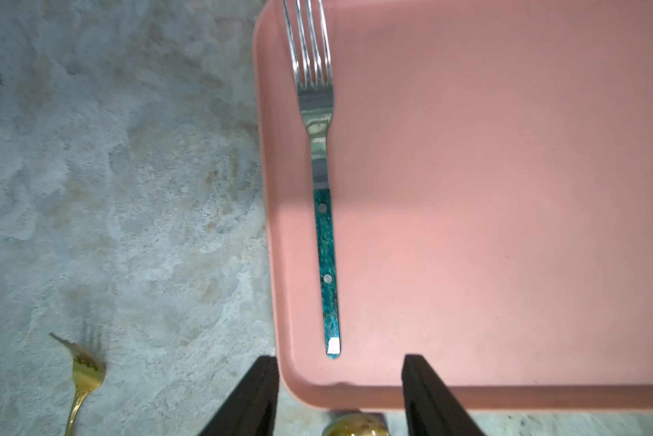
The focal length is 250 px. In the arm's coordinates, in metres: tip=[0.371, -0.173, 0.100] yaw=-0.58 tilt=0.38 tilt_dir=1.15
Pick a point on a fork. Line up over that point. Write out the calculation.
Fork: at (313, 84)
Going straight down, the gripper lands at: (347, 285)
Offset right in the picture ≈ -0.023 m
Offset up in the picture ≈ 0.131 m
Picture right, in the arm's axes = (cos(yaw), sin(yaw)) = (cos(-0.58), sin(-0.58)) = (0.836, -0.548)
Picture up, in the arm's axes = (-sin(yaw), cos(yaw)) = (0.548, 0.836)
Move = offset right × picture right + offset up × picture up = -0.023 × (0.836, -0.548) + 0.131 × (0.548, 0.836) = (0.053, 0.122) m
Goal = tip + move = (0.371, -0.173) + (0.053, 0.122) = (0.424, -0.051) m
Distance to move = √(0.053² + 0.122²) = 0.133 m
Already lined up (within 0.02 m)? 0.133 ≥ 0.02, so no
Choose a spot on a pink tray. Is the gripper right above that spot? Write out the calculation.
Pink tray: at (515, 128)
Going straight down, the gripper lands at: (347, 285)
Offset right in the picture ≈ 0.111 m
Offset up in the picture ≈ 0.104 m
Picture right, in the arm's axes = (cos(yaw), sin(yaw)) = (cos(-0.58), sin(-0.58)) = (0.836, -0.548)
Picture up, in the arm's axes = (-sin(yaw), cos(yaw)) = (0.548, 0.836)
Move = offset right × picture right + offset up × picture up = 0.111 × (0.836, -0.548) + 0.104 × (0.548, 0.836) = (0.150, 0.026) m
Goal = tip + move = (0.371, -0.173) + (0.150, 0.026) = (0.521, -0.147) m
Distance to move = √(0.150² + 0.026²) = 0.152 m
Lined up (within 0.02 m)? 0.152 ≥ 0.02, so no
